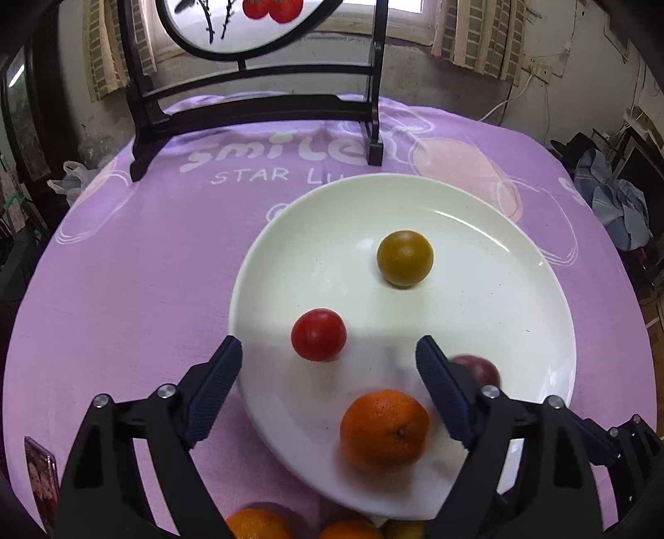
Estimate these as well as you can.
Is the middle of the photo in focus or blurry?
Mostly in focus

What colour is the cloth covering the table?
The cloth is light purple.

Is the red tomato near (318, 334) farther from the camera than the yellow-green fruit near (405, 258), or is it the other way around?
yellow-green fruit

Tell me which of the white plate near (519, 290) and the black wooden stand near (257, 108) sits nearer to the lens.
white plate

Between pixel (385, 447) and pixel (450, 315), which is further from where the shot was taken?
pixel (450, 315)

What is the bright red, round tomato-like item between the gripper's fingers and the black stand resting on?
It is resting on the white plate.

